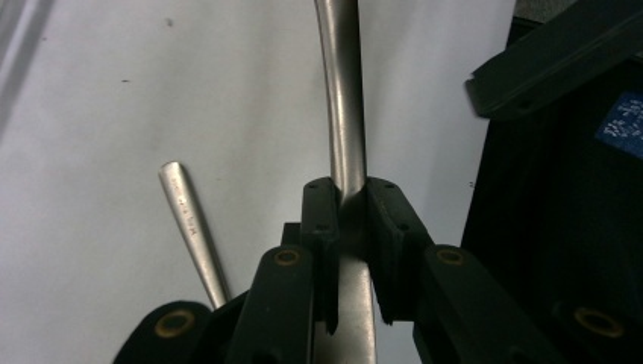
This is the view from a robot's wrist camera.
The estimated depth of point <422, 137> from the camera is 18.2 cm.
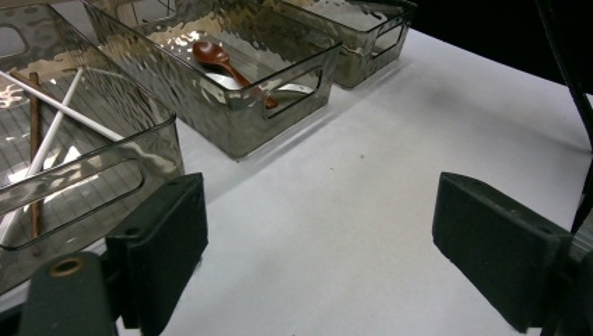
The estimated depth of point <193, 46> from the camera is 39.8 cm.
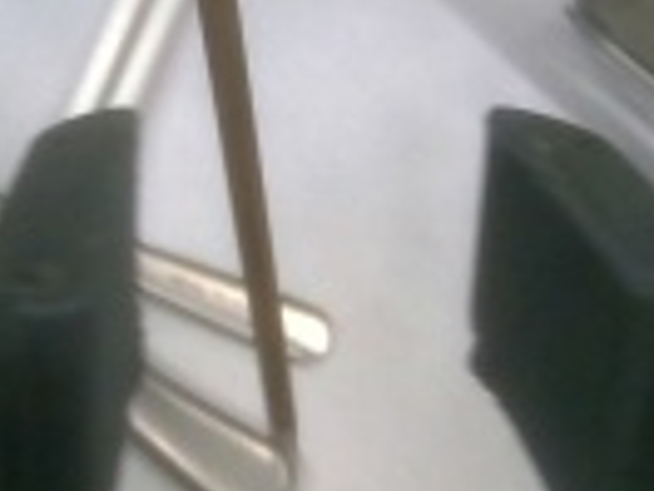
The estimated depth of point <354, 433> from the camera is 23.7 cm.
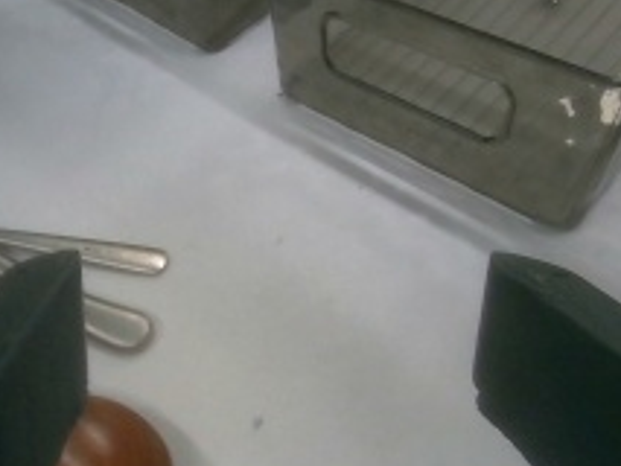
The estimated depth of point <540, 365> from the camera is 8.9 cm.
